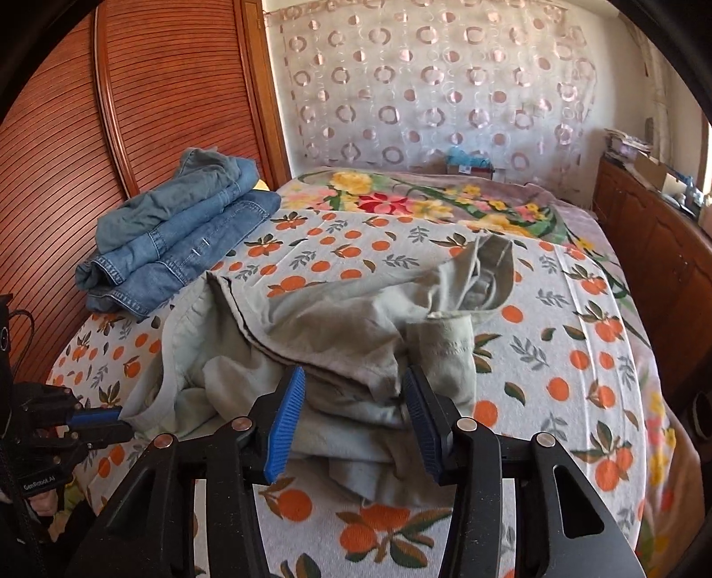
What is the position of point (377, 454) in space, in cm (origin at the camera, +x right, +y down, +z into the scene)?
(1.3, 8.6, 13.9)

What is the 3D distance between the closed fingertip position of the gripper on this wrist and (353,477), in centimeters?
6.4

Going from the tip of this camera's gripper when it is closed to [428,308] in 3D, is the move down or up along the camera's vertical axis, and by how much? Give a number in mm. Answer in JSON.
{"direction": "up", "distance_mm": 32}

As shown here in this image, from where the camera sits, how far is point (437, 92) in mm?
1379

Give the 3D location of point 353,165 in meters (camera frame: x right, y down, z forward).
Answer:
(-0.001, -1.090, 1.987)

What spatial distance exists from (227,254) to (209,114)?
2.934 feet

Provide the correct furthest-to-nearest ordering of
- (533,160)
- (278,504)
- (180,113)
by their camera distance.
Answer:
(533,160) > (180,113) > (278,504)

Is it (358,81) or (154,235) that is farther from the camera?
(358,81)

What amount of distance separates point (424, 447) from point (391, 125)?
207.3cm

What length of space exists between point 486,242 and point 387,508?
0.897 feet

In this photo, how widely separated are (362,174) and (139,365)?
122.8 cm

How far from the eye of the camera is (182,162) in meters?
0.344

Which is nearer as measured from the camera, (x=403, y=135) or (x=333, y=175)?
(x=333, y=175)

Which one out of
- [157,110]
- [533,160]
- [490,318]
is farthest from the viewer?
[533,160]

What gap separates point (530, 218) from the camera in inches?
34.31

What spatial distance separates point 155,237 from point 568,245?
1112 millimetres

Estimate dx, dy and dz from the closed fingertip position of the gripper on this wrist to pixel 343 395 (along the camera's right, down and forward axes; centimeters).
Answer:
(-0.7, 1.8, 2.5)

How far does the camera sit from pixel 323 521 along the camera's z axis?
0.412 ft

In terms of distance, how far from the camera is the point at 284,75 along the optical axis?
5.131ft

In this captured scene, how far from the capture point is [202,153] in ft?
1.122

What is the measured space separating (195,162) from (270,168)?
1.024 meters

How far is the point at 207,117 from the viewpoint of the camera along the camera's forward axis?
0.783 meters

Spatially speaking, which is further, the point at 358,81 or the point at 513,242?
the point at 358,81

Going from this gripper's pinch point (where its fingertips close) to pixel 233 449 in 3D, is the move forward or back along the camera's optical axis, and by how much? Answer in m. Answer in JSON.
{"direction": "back", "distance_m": 0.065}

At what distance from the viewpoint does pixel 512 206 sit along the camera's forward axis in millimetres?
946

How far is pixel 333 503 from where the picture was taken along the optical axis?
0.442 ft

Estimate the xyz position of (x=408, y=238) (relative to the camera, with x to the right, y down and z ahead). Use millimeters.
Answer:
(68, -80, 331)
